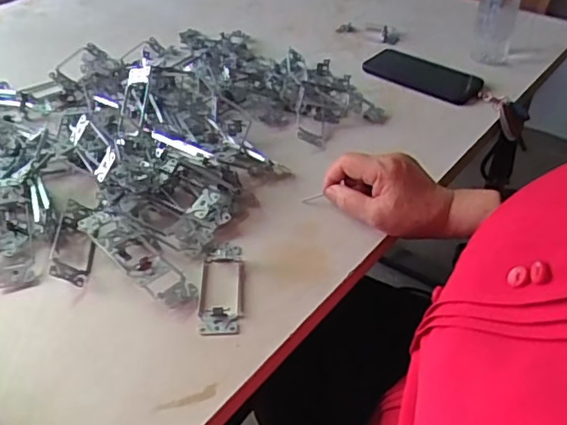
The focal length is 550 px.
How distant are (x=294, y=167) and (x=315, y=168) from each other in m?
0.025

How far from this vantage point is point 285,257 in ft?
1.781

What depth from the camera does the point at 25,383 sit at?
0.437 m

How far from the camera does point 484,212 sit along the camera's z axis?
531 mm

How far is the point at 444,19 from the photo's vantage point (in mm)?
920

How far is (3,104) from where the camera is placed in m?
0.729

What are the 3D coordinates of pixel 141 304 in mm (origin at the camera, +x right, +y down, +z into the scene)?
(-126, 82, 493)

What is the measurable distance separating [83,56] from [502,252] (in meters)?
0.689

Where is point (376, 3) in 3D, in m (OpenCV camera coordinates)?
(0.169, -0.378, 1.003)

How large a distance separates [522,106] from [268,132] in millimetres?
340

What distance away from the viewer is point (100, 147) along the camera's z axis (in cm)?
59.9

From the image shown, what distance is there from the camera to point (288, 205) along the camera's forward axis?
0.597m

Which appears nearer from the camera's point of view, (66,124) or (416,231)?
(416,231)

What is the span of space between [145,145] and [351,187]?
248 mm

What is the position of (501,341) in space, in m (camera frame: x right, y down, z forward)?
(0.111, 0.066, 0.281)

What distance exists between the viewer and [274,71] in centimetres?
77.6

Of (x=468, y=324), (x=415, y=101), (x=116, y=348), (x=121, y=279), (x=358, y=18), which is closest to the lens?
(x=468, y=324)

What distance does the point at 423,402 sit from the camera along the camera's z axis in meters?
0.308

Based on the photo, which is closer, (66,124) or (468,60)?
(66,124)

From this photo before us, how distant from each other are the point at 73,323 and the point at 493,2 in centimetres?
67.6

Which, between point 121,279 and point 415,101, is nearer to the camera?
point 121,279

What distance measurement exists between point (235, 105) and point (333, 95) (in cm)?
13.1

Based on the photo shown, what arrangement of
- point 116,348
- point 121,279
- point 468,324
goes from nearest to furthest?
point 468,324, point 116,348, point 121,279
